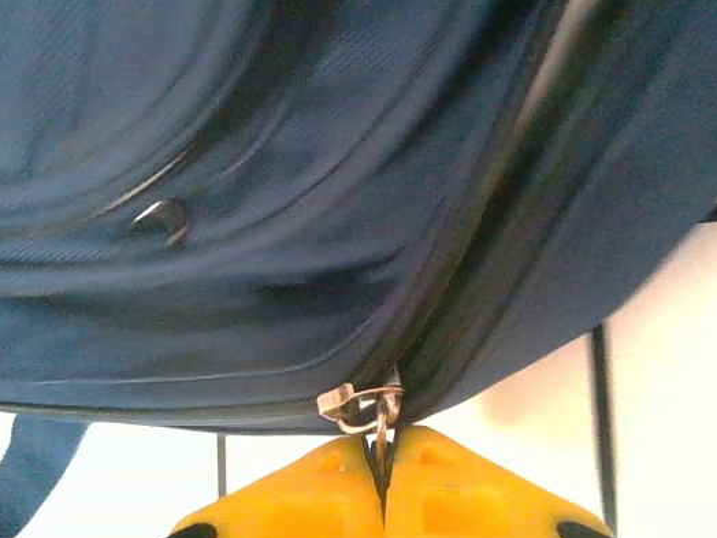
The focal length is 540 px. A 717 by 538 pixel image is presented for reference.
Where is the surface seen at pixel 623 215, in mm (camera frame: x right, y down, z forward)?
(57, -12, 115)

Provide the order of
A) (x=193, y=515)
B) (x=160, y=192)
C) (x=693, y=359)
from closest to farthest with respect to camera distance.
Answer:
1. (x=193, y=515)
2. (x=693, y=359)
3. (x=160, y=192)

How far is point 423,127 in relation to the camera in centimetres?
12.5

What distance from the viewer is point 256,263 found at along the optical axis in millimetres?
136

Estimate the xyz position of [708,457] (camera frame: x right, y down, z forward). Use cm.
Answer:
(7.3, 3.9, 11.0)

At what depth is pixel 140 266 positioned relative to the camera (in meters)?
0.146

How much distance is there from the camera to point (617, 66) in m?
0.115

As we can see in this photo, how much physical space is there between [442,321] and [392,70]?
60 millimetres

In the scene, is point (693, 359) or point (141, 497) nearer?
point (693, 359)

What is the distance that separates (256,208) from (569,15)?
86 mm

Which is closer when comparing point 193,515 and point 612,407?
point 193,515

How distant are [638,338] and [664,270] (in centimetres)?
1.6

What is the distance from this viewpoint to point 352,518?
64 millimetres

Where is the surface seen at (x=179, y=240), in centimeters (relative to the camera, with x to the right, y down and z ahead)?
(-4.7, -0.8, 14.3)

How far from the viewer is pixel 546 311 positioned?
0.118 metres

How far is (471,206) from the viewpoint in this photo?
121 millimetres

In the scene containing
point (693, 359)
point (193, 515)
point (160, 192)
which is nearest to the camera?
point (193, 515)

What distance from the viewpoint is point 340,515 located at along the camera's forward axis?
6.8 cm

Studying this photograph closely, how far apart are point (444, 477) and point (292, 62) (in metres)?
0.107

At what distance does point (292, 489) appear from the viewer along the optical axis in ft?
0.235

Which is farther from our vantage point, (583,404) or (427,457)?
(583,404)

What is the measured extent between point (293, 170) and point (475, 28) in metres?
0.054

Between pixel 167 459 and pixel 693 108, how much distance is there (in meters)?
0.161
